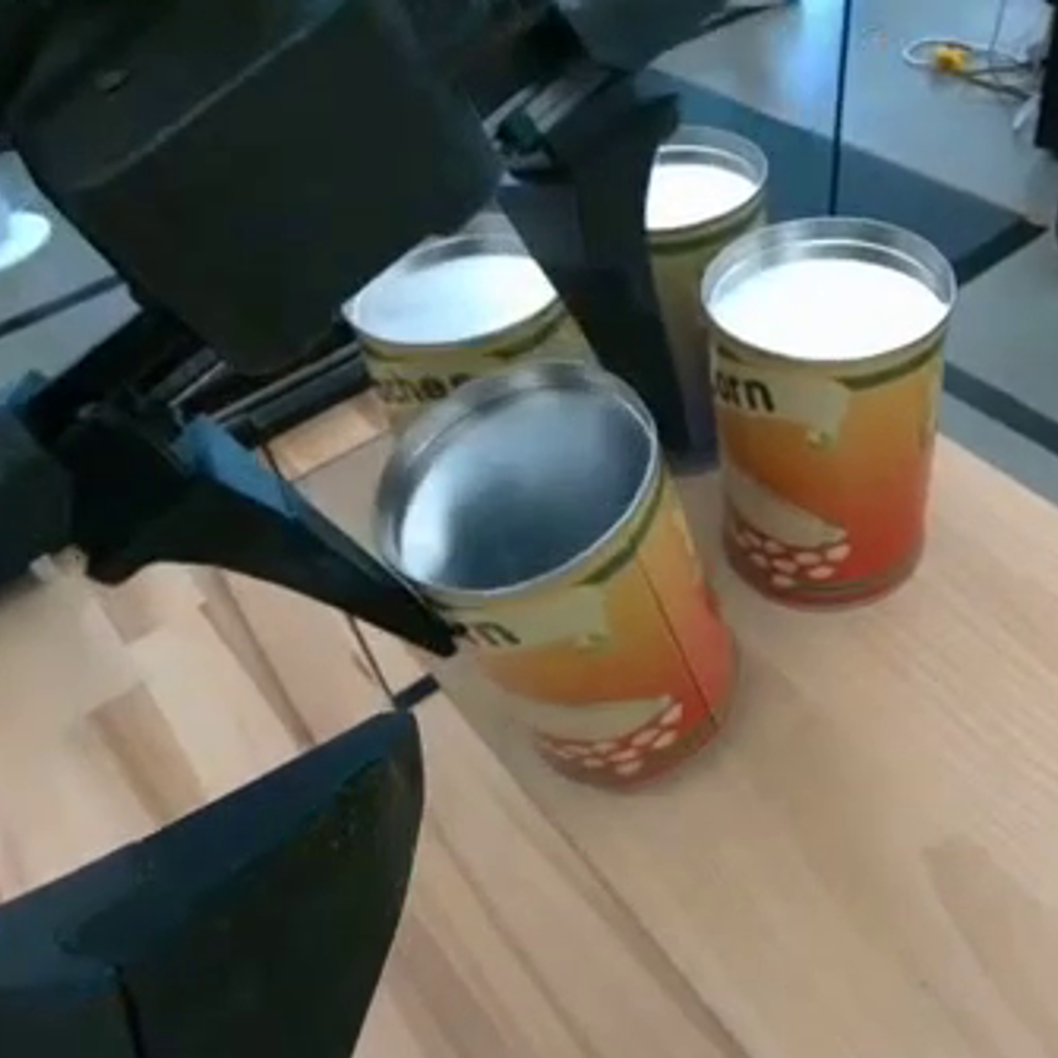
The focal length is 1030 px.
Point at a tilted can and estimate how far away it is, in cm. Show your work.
Position in the image: (535, 601)
Edges: (472, 651), (670, 489)
Apparent size = √((670 - 472)² + (651 - 489)²) = 256 px
Actual size ≈ 5.8 cm
Distance = focal length × actual size / apparent size = 1030 × 5.8 / 256 = 23.3 cm
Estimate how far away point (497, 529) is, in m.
0.231
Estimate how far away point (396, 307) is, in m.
0.292
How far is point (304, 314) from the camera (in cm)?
14.4
